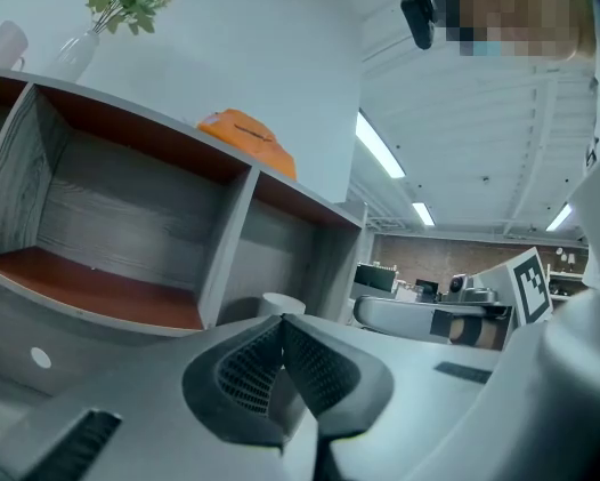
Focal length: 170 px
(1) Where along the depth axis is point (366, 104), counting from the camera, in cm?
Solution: 155.8 centimeters.
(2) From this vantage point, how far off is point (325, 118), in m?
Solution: 0.445 meters.
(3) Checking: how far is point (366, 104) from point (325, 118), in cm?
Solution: 174.1 centimeters.
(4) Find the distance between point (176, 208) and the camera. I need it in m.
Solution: 0.239 meters.
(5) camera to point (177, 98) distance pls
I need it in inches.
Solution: 8.2 inches.
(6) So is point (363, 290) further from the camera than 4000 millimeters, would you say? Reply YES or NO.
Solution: NO.
